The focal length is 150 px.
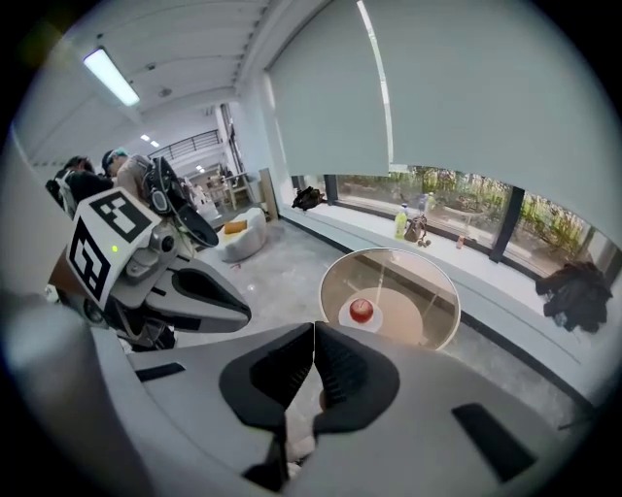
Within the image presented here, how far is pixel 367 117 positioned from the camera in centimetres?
79.3

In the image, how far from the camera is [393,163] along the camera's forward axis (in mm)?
843

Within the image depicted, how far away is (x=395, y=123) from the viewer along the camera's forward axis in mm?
684

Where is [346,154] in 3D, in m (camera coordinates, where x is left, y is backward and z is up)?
(-0.292, -1.107, 0.815)

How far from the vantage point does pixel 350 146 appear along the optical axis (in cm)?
103.4

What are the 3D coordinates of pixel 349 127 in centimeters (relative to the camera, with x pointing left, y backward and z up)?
(-29.4, -94.3, 97.2)

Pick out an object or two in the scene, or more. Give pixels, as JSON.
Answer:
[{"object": "apple", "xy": [362, 311]}]

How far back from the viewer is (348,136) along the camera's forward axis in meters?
0.994

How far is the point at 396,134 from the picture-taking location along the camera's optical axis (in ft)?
2.365

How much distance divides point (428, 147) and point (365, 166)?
1.597 ft

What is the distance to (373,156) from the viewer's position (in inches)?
36.72

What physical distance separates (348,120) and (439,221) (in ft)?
3.424

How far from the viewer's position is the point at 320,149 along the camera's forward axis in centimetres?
129.6

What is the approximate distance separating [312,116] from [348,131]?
48.6cm
